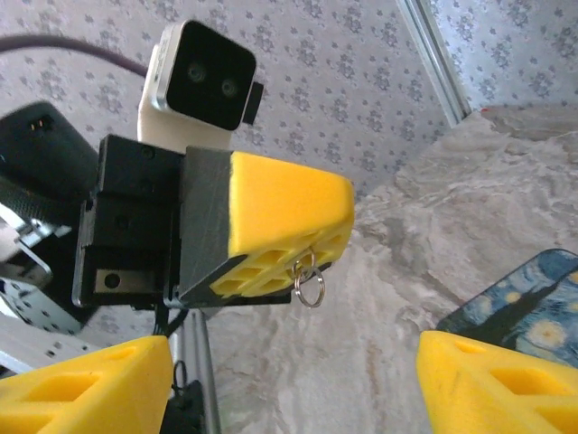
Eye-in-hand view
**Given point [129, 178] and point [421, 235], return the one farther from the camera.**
Point [421, 235]

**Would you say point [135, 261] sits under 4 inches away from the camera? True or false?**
False

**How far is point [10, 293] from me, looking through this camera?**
About 9.4 inches

